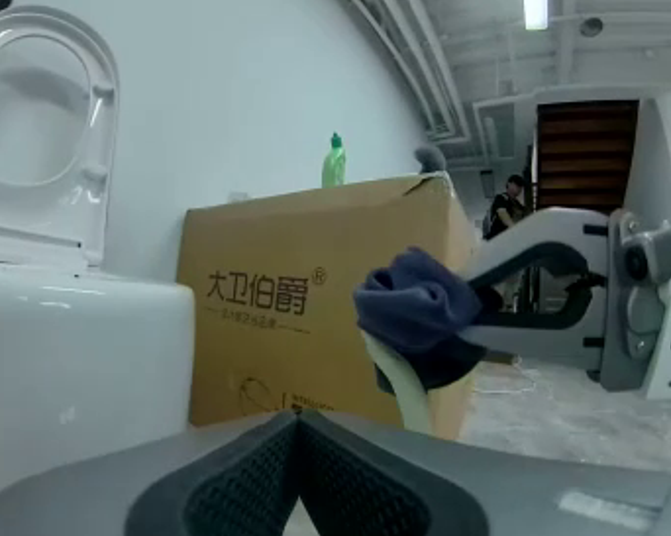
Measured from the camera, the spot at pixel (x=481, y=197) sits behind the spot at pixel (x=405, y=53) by 7 ft.
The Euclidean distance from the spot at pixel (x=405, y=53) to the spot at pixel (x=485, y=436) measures 9 ft.
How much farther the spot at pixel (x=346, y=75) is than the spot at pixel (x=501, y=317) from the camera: 5 ft.
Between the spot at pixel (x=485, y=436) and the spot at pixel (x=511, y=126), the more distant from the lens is the spot at pixel (x=511, y=126).
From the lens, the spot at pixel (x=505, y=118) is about 10 ft away.
